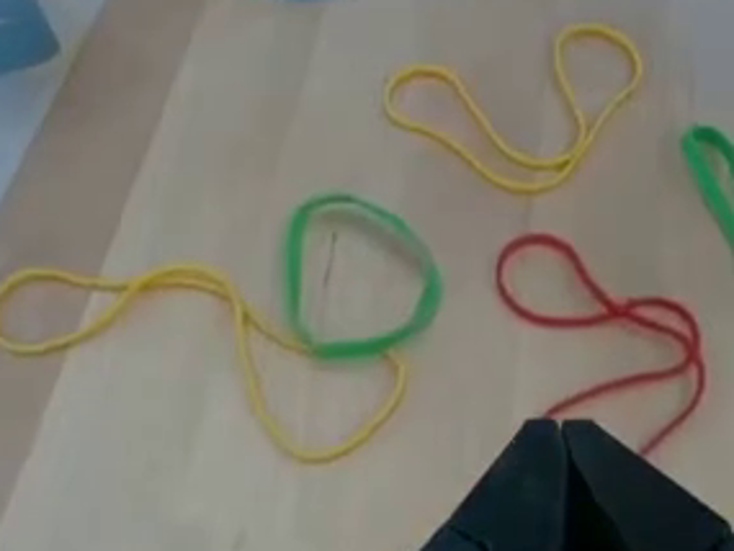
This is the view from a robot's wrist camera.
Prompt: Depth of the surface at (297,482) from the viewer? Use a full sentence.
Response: The distance between the lens and the surface at (297,482) is 0.247 m.

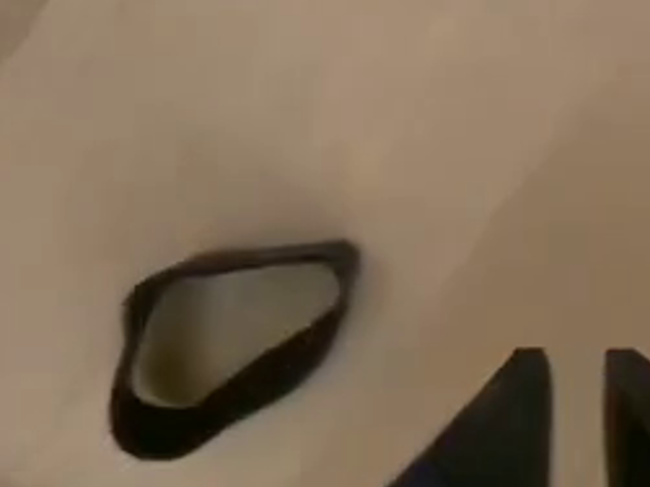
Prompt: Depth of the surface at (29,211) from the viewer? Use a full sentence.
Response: The distance between the lens and the surface at (29,211) is 0.177 m.

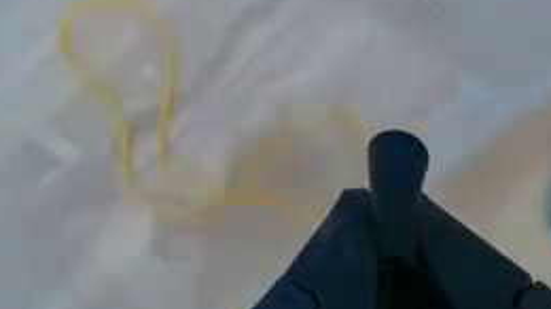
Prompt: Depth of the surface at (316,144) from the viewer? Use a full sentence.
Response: The distance between the lens and the surface at (316,144) is 0.255 m.

